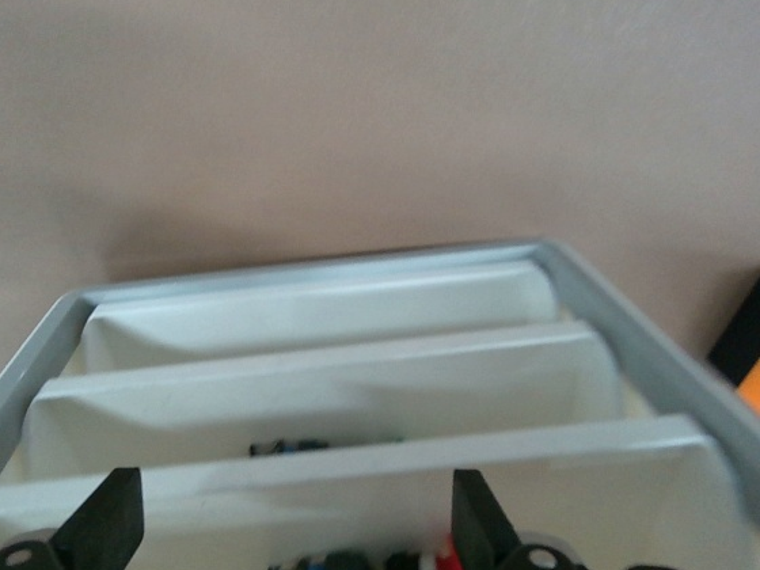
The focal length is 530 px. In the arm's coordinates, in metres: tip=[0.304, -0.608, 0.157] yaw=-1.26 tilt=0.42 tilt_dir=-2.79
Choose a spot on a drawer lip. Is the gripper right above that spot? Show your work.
Drawer lip: pixel (673, 382)
Going straight down, the gripper lands at: (297, 481)
Error right in the picture ~ 0.138 m
Error up in the picture ~ 0.011 m
Picture right, in the arm's axes = (cos(yaw), sin(yaw)) = (cos(-1.26), sin(-1.26)) = (0.306, -0.952)
Picture up, in the arm's axes = (-sin(yaw), cos(yaw)) = (0.952, 0.306)
Move = error right * picture right + error up * picture up = 0.138 * (0.306, -0.952) + 0.011 * (0.952, 0.306) = (0.053, -0.128) m
New position = tip + move = (0.304, -0.608) + (0.053, -0.128) = (0.357, -0.736) m
Length of the move = sqrt(0.053**2 + (-0.128)**2) = 0.139 m
Lined up (within 0.02 m)? 0.139 >= 0.02, so no
